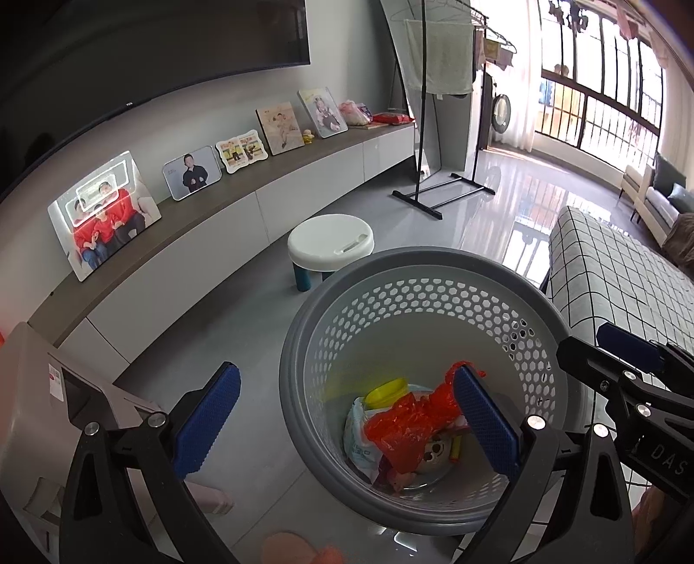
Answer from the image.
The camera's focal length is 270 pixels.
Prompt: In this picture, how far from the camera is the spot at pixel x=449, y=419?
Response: About 26.3cm

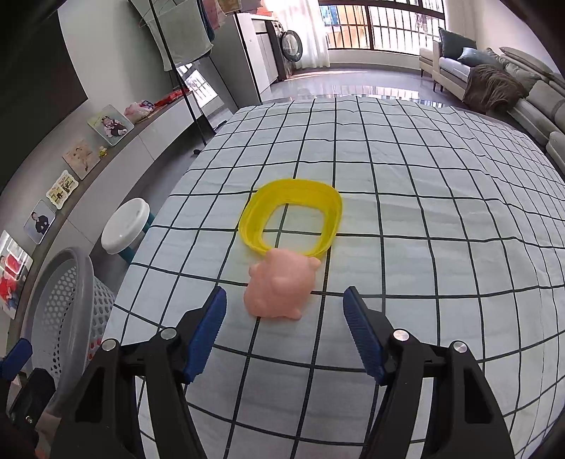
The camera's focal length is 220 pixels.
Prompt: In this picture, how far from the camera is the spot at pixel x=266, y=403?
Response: About 9.8cm

